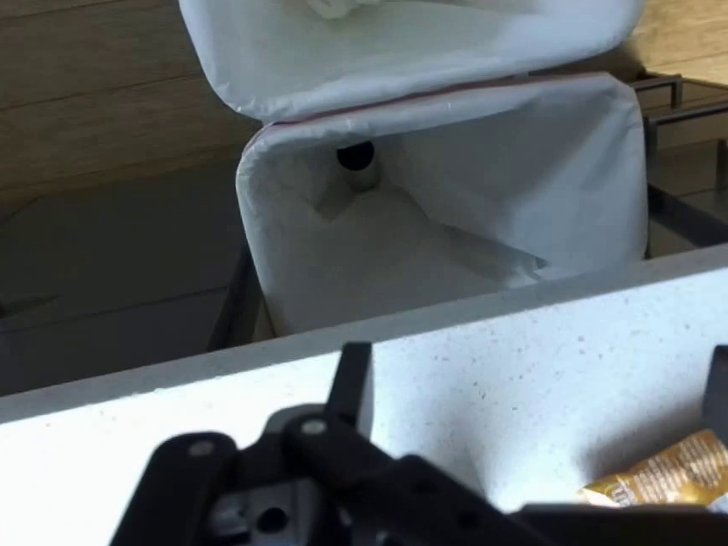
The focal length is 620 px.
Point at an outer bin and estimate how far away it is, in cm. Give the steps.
Position in the image: (417, 54)
Endpoints: (200, 59), (582, 59)
Size in the image = 582 - 200 = 382 px
Real size: about 32.1 cm
Distance = focal length * real size / size in the image = 620 * 32.1 / 382 = 52.1 cm
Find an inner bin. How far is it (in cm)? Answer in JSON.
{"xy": [535, 164], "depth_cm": 61.5}
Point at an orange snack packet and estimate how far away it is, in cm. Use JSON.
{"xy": [680, 468], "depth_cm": 42.8}
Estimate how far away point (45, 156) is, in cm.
113.3
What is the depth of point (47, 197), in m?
1.031
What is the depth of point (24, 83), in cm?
108.3
